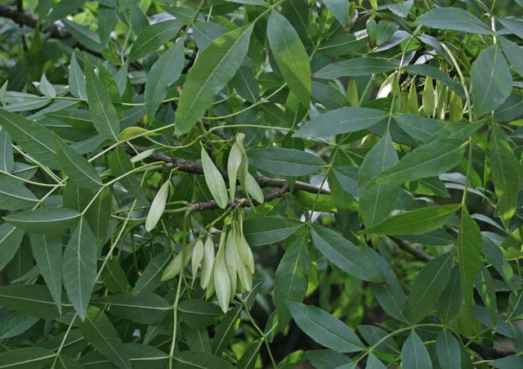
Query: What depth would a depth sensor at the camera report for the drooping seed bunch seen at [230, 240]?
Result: Roughly 548 mm.
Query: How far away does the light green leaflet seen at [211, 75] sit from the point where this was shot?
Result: Roughly 505 mm.
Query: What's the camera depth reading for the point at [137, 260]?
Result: Roughly 660 mm.
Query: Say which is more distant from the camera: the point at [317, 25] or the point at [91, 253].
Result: The point at [317, 25].
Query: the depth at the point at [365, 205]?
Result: Roughly 483 mm.
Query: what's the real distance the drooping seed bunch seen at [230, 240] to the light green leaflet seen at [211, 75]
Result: Roughly 99 mm.
